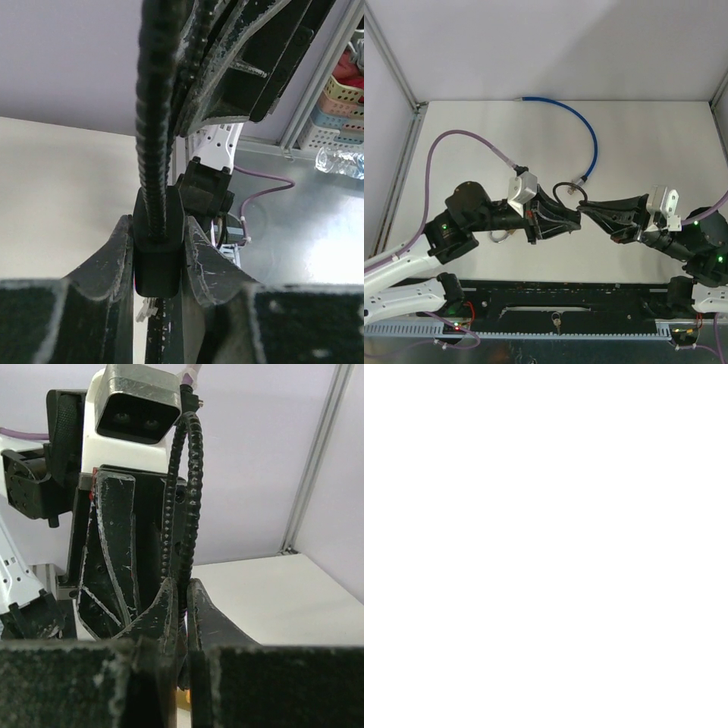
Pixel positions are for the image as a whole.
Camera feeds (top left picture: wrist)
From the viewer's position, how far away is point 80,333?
0.04m

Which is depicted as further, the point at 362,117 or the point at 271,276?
the point at 362,117

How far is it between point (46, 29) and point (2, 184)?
0.32 meters

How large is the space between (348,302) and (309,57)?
75.3 cm

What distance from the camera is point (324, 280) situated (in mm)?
571

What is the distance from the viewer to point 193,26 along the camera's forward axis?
0.11m

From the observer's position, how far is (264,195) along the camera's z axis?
2.297ft

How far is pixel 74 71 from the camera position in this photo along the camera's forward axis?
70.3cm

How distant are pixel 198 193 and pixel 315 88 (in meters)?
0.42

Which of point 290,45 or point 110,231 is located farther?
point 110,231

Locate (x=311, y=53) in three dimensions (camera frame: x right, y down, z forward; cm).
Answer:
(26.8, -26.7, 68.7)

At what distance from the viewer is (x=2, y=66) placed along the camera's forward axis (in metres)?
0.69

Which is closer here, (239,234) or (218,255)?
(218,255)

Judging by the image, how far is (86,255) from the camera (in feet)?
1.69

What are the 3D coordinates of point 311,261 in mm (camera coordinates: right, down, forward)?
(232, 143, 596)

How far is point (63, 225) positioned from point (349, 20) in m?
0.65

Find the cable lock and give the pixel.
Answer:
[157,261]

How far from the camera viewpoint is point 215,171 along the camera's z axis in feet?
1.58
